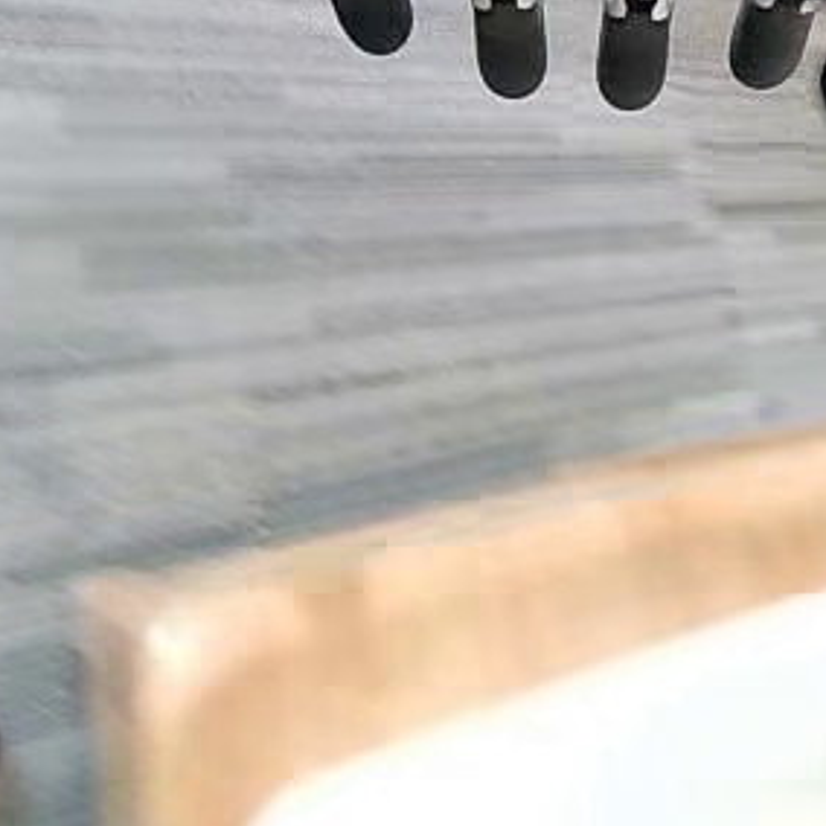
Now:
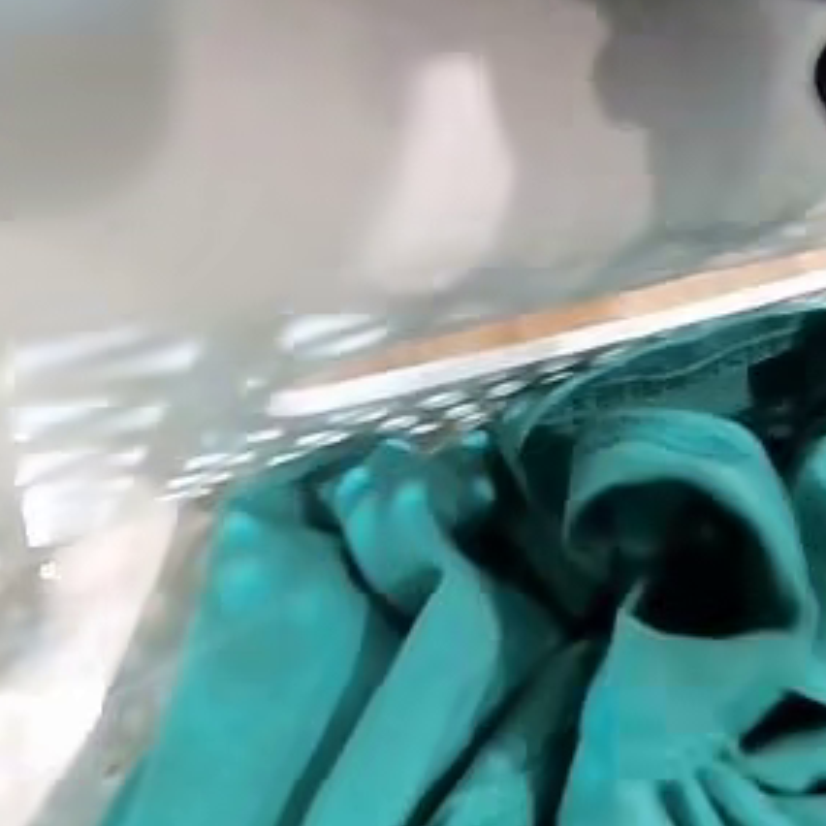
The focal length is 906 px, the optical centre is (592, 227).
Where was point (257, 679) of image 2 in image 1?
out of view
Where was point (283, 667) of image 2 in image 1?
out of view
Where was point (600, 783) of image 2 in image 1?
out of view
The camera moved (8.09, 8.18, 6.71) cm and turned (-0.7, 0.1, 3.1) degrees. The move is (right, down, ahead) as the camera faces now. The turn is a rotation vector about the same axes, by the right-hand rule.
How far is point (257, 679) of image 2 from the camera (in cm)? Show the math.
Same point in image 1: out of view, so can't triangulate
Estimated depth ≈ 13.2 cm
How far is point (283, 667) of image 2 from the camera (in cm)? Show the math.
Same point in image 1: out of view, so can't triangulate
Estimated depth ≈ 13.2 cm
